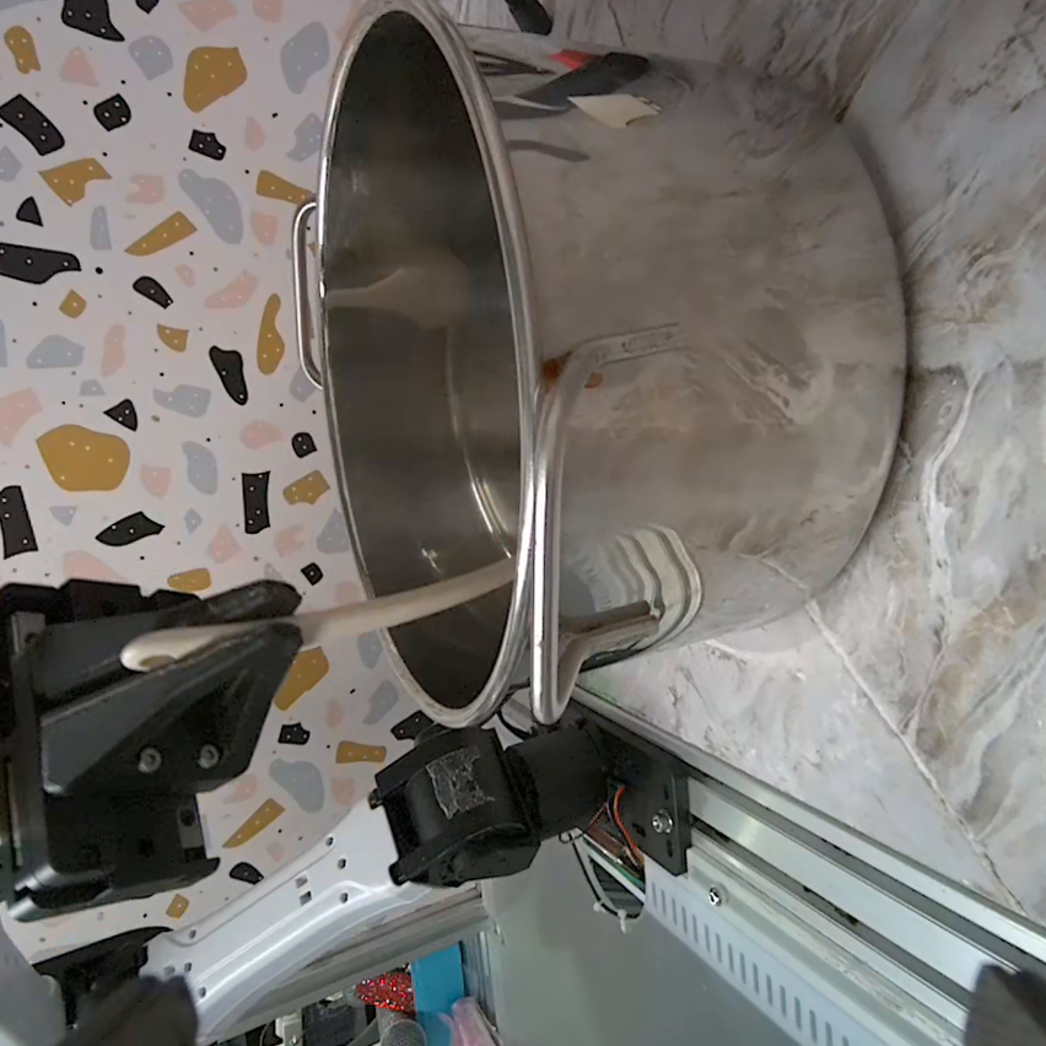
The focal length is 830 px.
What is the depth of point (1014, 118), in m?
0.270
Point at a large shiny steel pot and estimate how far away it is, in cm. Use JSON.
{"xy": [602, 285], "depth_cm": 23.9}
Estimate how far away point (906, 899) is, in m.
0.362
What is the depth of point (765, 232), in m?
0.276
